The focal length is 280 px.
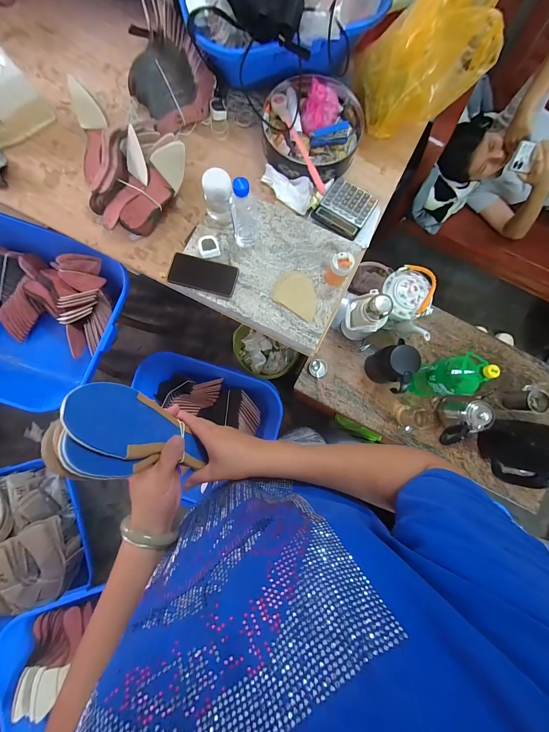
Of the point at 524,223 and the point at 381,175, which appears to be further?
the point at 524,223

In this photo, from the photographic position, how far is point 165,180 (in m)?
0.70

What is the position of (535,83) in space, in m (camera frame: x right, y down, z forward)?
(0.836, -0.906, 0.895)

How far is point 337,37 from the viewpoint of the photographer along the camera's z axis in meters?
0.65

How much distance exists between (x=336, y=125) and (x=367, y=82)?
11.9 centimetres

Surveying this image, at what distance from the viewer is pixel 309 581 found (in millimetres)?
193

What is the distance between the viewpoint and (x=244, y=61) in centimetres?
66.3

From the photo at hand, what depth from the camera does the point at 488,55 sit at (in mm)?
620

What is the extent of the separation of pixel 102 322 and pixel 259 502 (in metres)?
0.88

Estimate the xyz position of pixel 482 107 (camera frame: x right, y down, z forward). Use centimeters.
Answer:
(85.5, -106.0, 114.5)

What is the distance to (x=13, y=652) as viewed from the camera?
858mm

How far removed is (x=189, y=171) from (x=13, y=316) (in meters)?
0.75

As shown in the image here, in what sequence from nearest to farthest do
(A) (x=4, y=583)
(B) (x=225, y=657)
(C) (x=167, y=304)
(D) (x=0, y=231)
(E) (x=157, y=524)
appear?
(B) (x=225, y=657), (E) (x=157, y=524), (D) (x=0, y=231), (A) (x=4, y=583), (C) (x=167, y=304)

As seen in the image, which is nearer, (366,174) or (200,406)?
(366,174)

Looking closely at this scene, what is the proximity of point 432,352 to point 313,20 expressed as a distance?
0.95 metres

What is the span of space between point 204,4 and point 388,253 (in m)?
1.08

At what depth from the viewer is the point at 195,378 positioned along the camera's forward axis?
125.4cm

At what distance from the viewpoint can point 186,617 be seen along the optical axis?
209 mm

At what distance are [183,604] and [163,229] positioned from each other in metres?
0.82

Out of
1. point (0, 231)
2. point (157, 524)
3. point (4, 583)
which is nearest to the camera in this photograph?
point (157, 524)

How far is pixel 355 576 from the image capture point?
0.19 metres

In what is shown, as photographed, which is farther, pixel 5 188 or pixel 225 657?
pixel 5 188

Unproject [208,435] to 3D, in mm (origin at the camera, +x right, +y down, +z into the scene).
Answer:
(-92, 96, 388)
